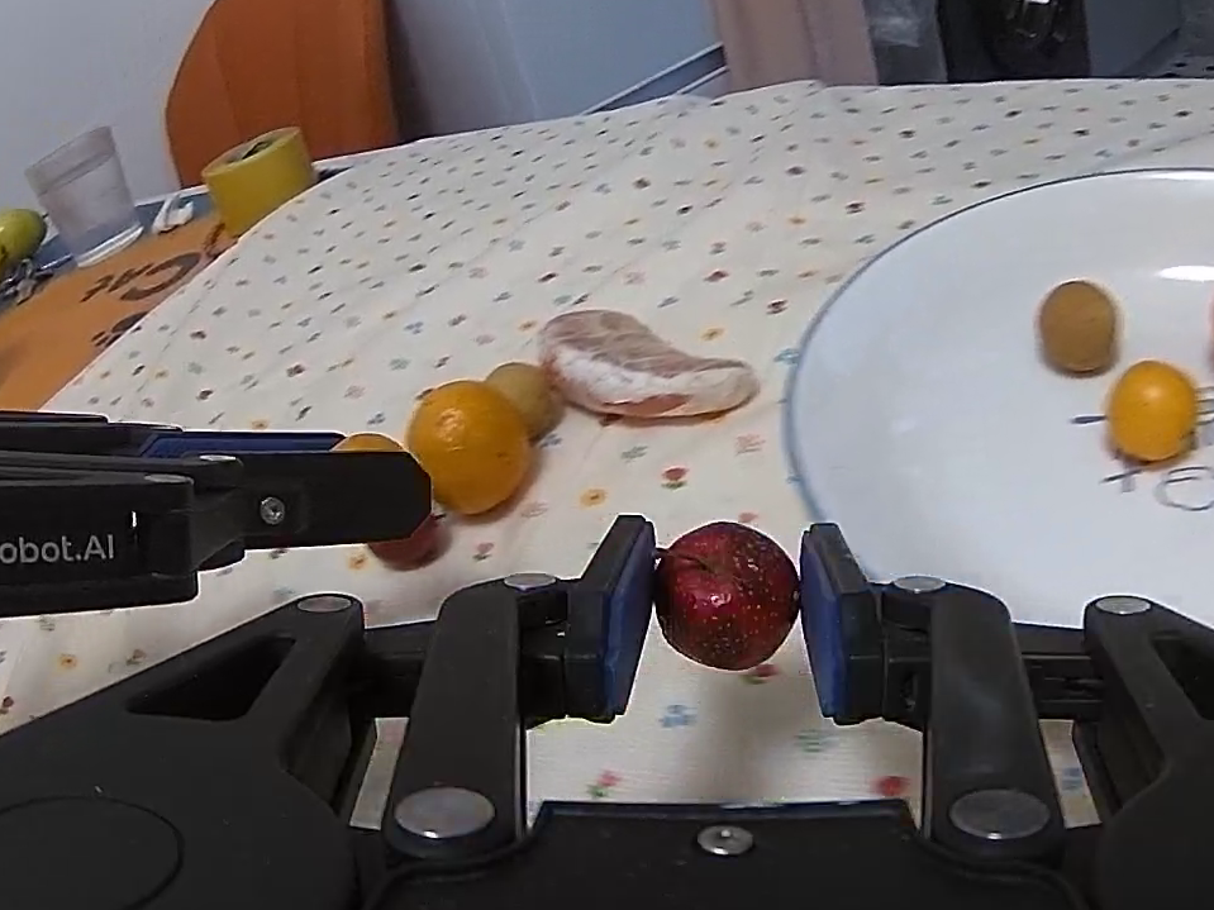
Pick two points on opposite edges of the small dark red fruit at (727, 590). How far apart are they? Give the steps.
True size ≈ 2.1 cm
Edge pixels: (723, 669), (731, 523)
Size in the image = sqrt((731 - 723)^2 + (669 - 523)^2) = 146 px
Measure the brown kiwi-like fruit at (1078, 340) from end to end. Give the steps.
True size ≈ 2.8 cm
Edge pixels: (1078, 280), (1078, 376)
Size in the image = 376 - 280 = 96 px
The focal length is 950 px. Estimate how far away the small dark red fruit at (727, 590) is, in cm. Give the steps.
Depth = focal length * true size / size in the image = 950 * 2.1 / 146 = 13.7 cm
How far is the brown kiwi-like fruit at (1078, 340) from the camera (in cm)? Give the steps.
Depth = focal length * true size / size in the image = 950 * 2.8 / 96 = 27.7 cm
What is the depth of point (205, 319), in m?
0.440
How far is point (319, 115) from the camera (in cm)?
115.1
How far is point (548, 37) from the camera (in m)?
1.095
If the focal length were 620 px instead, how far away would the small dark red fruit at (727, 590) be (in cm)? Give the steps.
Depth = focal length * true size / size in the image = 620 * 2.1 / 146 = 8.9 cm
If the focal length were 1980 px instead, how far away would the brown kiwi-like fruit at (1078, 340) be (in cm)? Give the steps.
Depth = focal length * true size / size in the image = 1980 * 2.8 / 96 = 57.8 cm
